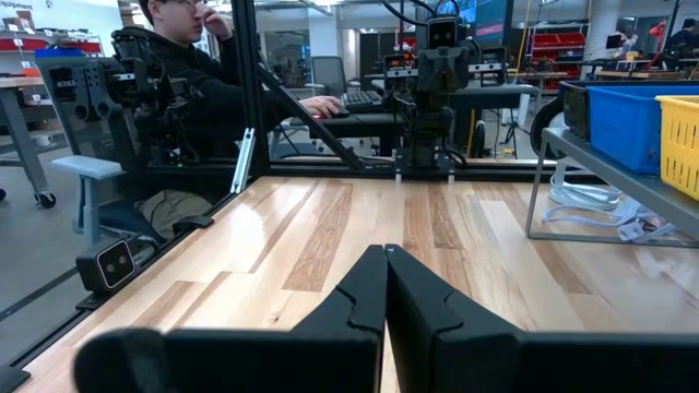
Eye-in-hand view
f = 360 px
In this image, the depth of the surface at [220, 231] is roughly 545 mm.
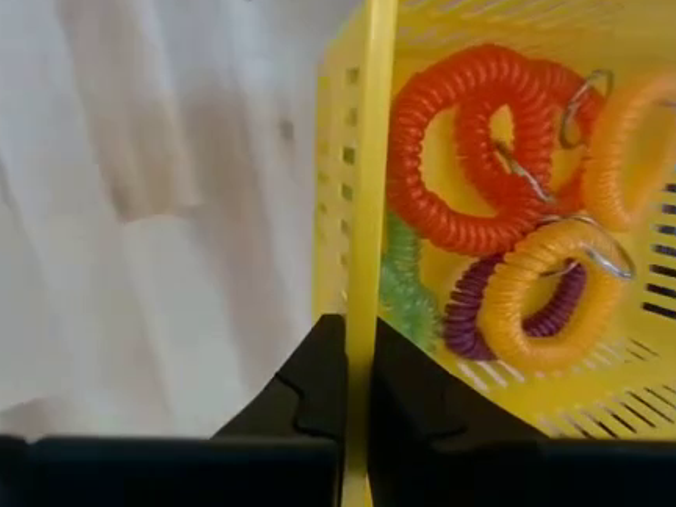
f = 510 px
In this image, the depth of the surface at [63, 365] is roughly 260 mm.
